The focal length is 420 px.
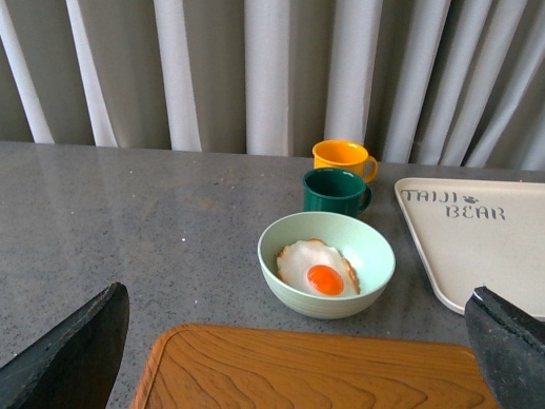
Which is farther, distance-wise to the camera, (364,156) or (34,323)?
(364,156)

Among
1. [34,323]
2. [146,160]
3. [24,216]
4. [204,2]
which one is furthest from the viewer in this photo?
[146,160]

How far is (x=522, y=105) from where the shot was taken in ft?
2.15

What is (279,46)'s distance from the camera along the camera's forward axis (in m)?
0.60

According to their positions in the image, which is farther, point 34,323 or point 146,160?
point 146,160

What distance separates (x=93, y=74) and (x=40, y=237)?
27.1cm

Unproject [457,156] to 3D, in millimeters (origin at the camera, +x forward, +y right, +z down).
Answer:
(700, 303, -79)

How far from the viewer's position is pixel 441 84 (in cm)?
63.3

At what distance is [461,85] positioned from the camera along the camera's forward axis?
621 millimetres

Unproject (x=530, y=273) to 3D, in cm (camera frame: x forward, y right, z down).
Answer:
(47.3, 28.6, 7.7)

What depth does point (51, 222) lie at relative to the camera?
529 millimetres

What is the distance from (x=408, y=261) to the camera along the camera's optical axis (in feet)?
1.59

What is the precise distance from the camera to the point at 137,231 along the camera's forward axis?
20.48 inches

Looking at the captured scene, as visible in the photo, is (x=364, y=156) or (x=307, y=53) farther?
(x=307, y=53)

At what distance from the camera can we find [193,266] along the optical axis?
46.6cm

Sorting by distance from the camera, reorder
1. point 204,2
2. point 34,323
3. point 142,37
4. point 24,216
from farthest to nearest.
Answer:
point 142,37 > point 204,2 > point 24,216 > point 34,323

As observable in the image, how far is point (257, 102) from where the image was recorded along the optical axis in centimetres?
66.2

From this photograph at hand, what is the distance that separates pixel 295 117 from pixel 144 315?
0.41 meters

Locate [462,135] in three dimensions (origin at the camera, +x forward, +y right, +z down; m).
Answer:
(0.674, 0.299, -0.109)

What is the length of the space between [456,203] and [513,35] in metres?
0.24

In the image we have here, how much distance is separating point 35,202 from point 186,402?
39.9 centimetres

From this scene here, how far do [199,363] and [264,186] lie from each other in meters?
0.33

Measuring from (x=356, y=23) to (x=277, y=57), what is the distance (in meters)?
0.12
